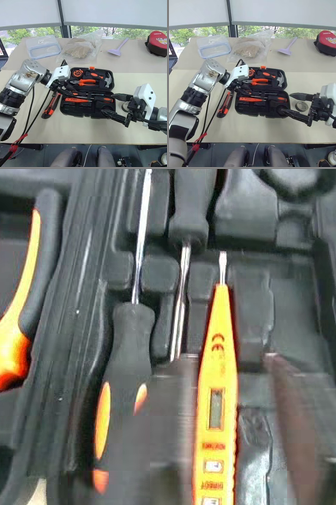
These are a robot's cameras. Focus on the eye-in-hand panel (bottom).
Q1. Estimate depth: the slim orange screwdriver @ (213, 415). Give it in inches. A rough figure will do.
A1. Somewhere near 6 in.

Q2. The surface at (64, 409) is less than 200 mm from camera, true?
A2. yes

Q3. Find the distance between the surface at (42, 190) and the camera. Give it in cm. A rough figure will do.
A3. 18 cm.

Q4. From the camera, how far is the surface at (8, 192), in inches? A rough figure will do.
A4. It's 7 in away.

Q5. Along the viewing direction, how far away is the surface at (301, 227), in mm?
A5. Its depth is about 182 mm.

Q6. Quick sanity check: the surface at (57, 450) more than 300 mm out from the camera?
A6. no

